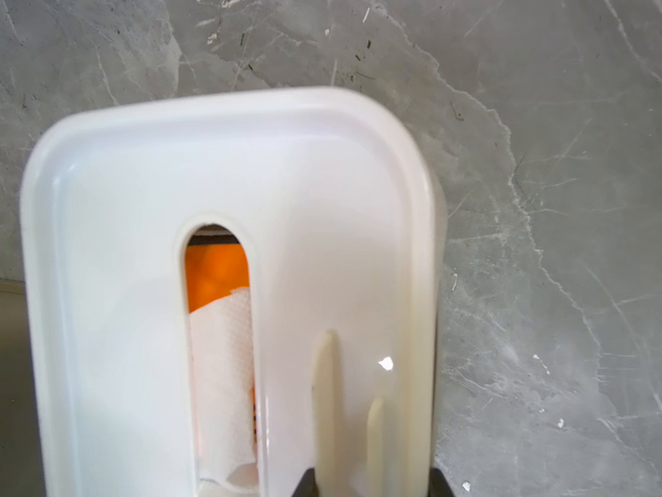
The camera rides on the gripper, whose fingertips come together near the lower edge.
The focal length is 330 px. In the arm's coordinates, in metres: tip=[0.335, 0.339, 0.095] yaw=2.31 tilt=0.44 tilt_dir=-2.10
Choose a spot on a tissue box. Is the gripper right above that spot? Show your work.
Tissue box: pixel (130, 256)
Where the gripper would land: (368, 485)
Offset right in the picture ~ -0.076 m
Offset up in the picture ~ 0.061 m
Picture right, in the arm's axes = (cos(yaw), sin(yaw)) = (cos(2.31), sin(2.31)) = (-0.674, 0.739)
Picture up, in the arm's axes = (-sin(yaw), cos(yaw)) = (-0.739, -0.674)
Move = offset right * picture right + offset up * picture up = -0.076 * (-0.674, 0.739) + 0.061 * (-0.739, -0.674) = (0.006, -0.097) m
New position = tip + move = (0.335, 0.339) + (0.006, -0.097) = (0.341, 0.242) m
Length of the move = sqrt(0.006**2 + (-0.097)**2) = 0.097 m
Lined up (within 0.02 m)? 0.097 >= 0.02, so no
